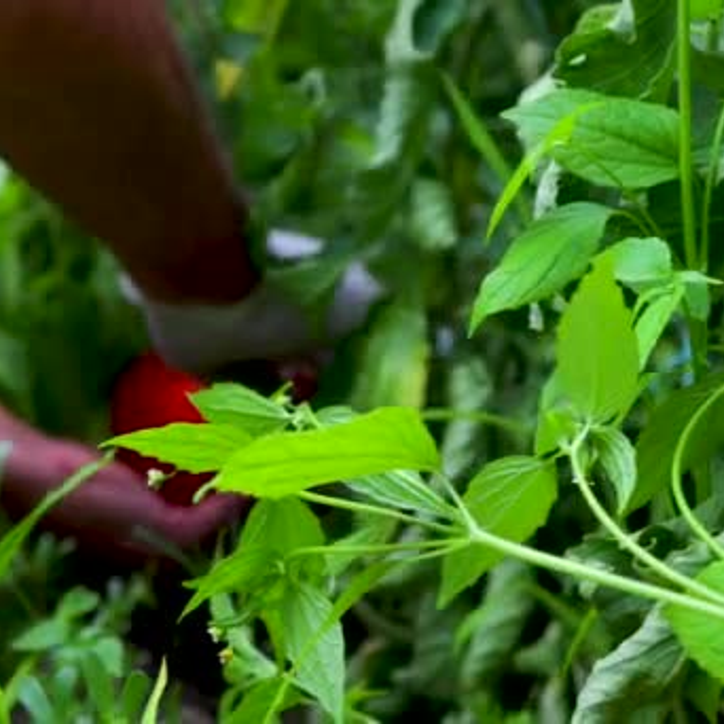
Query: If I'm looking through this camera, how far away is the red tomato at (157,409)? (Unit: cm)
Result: Roughly 177.2cm from the viewpoint.
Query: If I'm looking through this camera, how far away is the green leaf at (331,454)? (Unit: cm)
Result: Roughly 116.9cm from the viewpoint.
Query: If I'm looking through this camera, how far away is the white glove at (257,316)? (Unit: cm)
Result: Roughly 170.2cm from the viewpoint.
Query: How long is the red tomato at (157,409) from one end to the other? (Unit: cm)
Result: My estimate is 8.1cm.
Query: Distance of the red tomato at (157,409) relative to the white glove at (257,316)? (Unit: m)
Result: 0.097m
